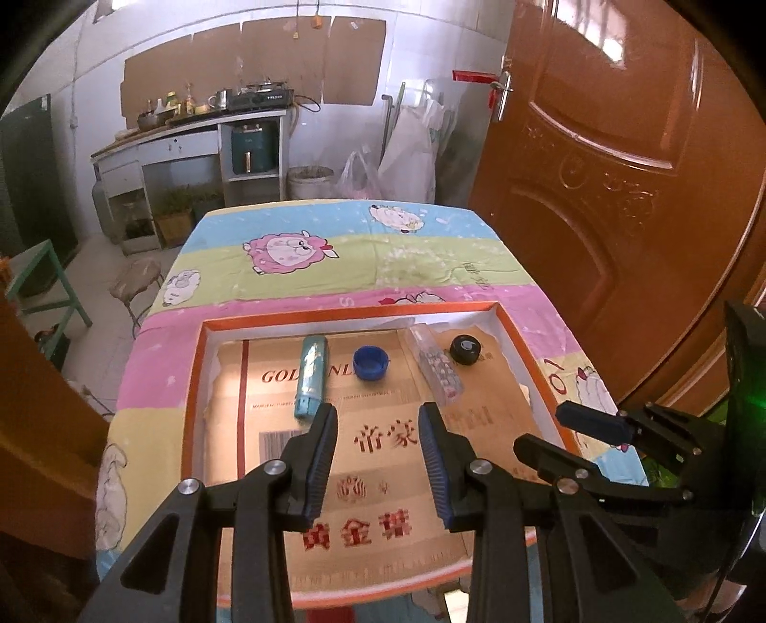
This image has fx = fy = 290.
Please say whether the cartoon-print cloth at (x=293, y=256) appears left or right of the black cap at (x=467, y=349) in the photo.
left
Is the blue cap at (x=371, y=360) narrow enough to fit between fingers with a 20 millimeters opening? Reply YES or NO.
NO
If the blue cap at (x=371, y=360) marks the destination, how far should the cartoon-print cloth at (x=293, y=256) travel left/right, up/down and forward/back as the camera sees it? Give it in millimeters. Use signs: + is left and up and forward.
(-106, -126, -109)
